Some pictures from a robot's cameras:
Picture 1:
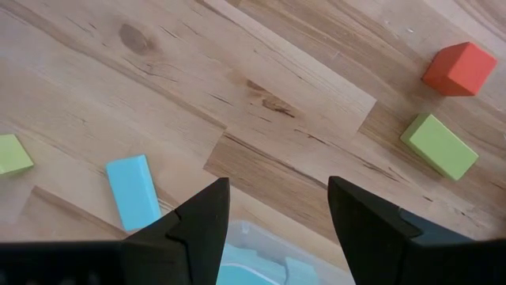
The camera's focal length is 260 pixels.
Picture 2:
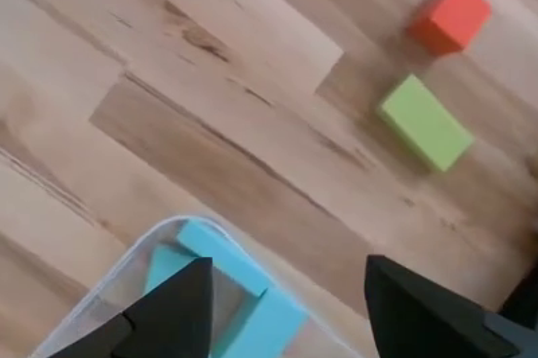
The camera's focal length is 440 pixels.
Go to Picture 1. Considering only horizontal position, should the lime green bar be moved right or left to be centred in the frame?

Left

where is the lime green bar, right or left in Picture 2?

Right

